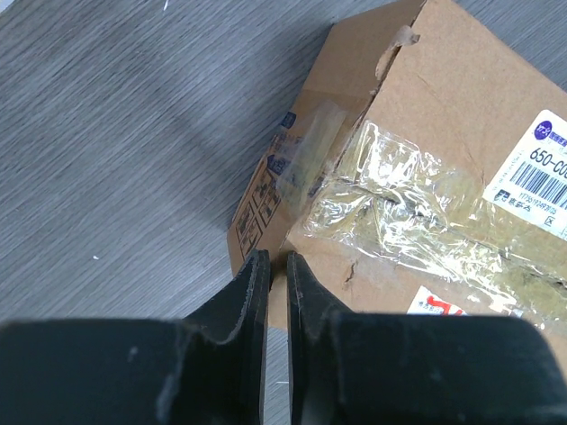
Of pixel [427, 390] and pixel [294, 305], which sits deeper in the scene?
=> pixel [294, 305]
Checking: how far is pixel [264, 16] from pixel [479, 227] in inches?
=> roughly 6.2 inches
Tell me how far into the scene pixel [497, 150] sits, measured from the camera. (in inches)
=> roughly 6.0 inches
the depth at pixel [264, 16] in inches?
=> roughly 7.6 inches
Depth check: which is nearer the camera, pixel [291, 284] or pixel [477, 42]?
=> pixel [291, 284]
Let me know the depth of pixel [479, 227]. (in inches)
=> roughly 6.5 inches
